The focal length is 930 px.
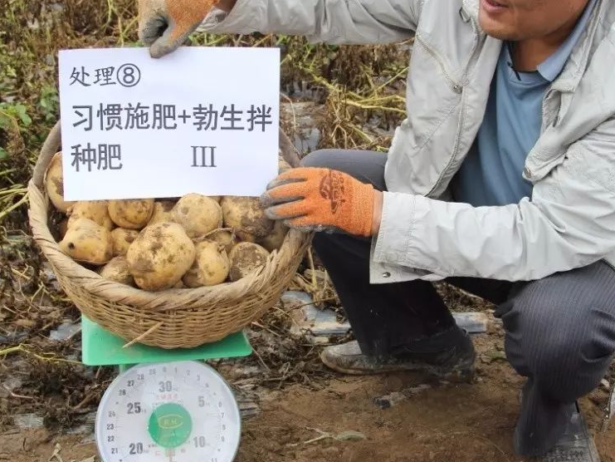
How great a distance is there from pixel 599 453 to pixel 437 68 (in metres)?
1.09

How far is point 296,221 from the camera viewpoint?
182 centimetres

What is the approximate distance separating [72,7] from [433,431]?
2.38 meters

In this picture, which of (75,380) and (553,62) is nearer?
(553,62)

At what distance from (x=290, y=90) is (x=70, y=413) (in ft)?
5.89

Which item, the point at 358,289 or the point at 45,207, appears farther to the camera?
the point at 358,289

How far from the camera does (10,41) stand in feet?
12.0

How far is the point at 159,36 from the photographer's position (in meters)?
1.88

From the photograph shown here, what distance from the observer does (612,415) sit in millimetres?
2265

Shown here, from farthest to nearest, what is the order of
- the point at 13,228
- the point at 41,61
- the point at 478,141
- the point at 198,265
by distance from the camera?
the point at 41,61
the point at 13,228
the point at 478,141
the point at 198,265

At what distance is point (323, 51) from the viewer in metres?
3.72

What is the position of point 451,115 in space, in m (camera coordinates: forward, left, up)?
(2.08, -0.32, 0.26)

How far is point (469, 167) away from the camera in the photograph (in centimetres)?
223

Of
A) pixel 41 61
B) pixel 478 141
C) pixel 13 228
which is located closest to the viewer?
pixel 478 141

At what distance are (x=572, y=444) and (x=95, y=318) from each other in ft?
3.95

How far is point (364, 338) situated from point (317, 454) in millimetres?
366

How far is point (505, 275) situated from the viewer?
1937 millimetres

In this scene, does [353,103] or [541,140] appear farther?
[353,103]

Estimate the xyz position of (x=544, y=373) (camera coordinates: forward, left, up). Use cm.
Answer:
(202, -51, -31)

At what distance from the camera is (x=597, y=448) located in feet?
7.91

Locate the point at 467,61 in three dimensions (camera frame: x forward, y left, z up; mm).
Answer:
(2046, -354, 374)

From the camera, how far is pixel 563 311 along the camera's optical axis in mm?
1943

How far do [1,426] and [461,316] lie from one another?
135 centimetres
